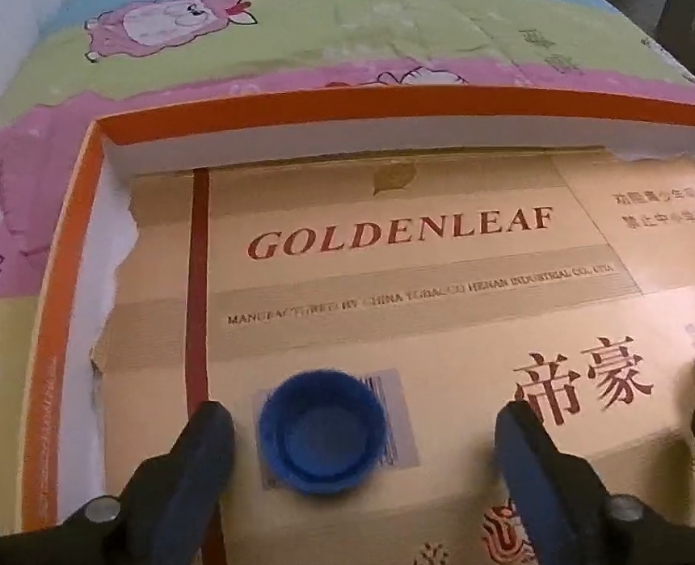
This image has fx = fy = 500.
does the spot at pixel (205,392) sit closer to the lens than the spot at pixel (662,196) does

Yes.

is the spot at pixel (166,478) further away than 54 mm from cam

Yes.

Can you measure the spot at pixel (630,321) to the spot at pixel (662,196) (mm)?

82

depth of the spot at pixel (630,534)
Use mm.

64

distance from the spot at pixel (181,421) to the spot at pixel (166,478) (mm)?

37

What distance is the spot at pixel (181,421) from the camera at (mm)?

121

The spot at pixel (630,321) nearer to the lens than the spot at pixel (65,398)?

No.

